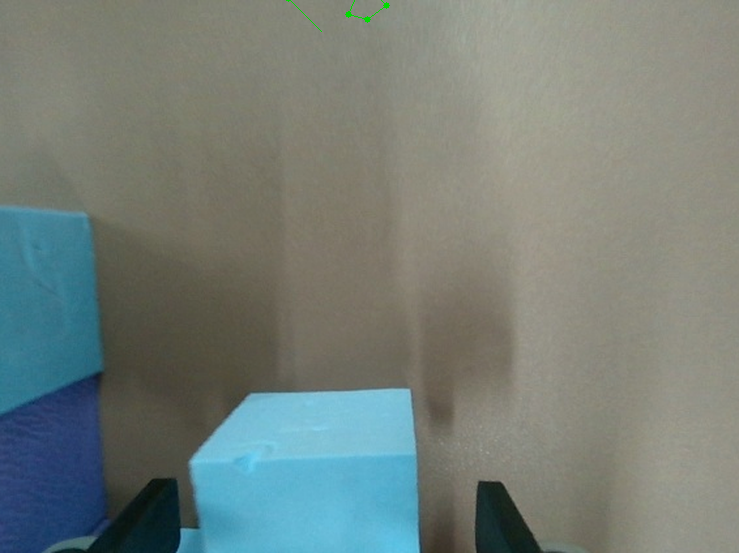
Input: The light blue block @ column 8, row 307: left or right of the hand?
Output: Left
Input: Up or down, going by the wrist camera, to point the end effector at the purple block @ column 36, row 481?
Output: Up
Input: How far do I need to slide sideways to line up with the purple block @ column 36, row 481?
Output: 9.2 cm to the left
